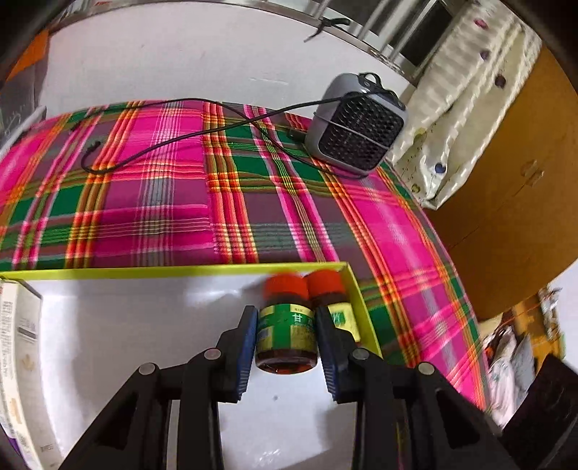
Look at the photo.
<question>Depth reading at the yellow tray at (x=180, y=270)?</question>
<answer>112 mm.</answer>
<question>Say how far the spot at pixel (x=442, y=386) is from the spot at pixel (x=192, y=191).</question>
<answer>216 mm.</answer>
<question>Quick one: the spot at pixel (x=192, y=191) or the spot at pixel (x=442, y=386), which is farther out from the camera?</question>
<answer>The spot at pixel (x=192, y=191).</answer>
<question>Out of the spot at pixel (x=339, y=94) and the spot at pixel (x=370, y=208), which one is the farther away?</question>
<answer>The spot at pixel (x=370, y=208).</answer>
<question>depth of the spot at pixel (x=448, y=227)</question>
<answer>799 mm.</answer>
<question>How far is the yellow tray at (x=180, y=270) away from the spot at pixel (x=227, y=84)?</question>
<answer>509 mm.</answer>
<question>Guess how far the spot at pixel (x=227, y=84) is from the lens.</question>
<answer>400 mm.</answer>
